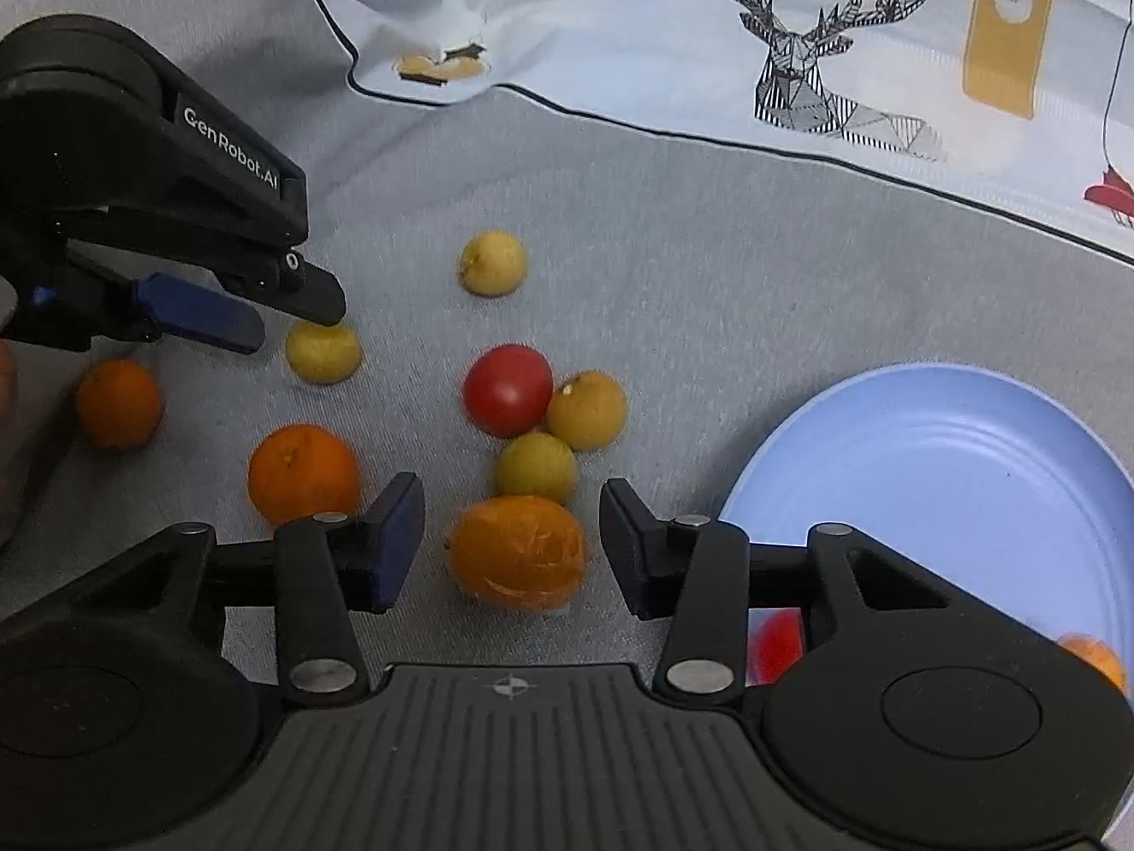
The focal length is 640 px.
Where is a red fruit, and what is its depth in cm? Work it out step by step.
Position in the image: (507, 389)
Edges: (487, 433), (529, 348)
Size in pixels = sqrt((529 - 487)**2 + (433 - 348)**2) = 95 px
True size ~ 3.3 cm
Distance from the camera = focal length * true size / size in pixels = 640 * 3.3 / 95 = 22.2 cm
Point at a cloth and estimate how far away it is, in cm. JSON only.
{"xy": [730, 282], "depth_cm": 26.6}
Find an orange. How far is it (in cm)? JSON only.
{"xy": [302, 471], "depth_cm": 19.6}
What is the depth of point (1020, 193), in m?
0.285
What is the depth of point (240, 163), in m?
0.131
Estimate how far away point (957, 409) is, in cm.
20.2
